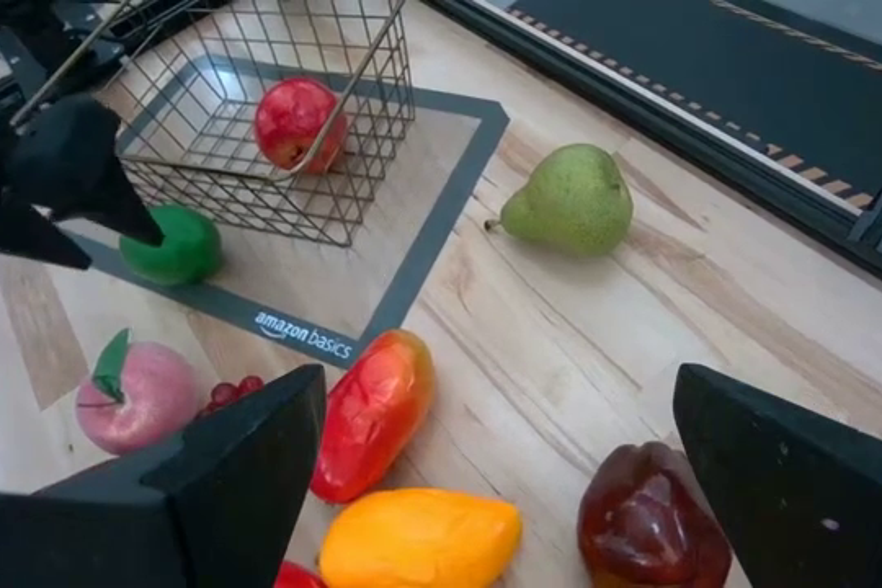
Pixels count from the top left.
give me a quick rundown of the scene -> Various fruit and what look like fake produce items are spread over a light wood-look surface, in green, pink, red, yellow-orange and dark red. A wire basket with a round red item in it sits on a grey-bordered mat at the upper left. Dark gripper jaws come in from the bottom, and another black gripper is visible at the left edge.
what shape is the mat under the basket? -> Looks rectangular.
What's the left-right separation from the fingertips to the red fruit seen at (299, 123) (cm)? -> 13.6 to the left
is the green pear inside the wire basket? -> No, it's on the table.
